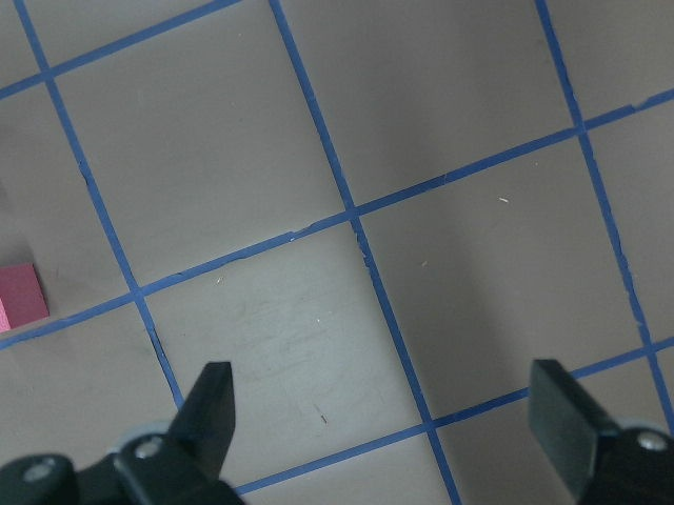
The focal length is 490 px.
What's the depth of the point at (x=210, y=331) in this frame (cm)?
approx. 50 centimetres

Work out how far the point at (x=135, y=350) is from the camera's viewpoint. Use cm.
approx. 50 centimetres

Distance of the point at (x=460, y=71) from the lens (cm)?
approx. 49 centimetres

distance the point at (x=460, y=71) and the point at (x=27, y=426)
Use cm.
approx. 58 centimetres

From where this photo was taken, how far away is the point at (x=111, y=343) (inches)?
approx. 20 inches

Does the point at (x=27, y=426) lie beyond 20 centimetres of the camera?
yes

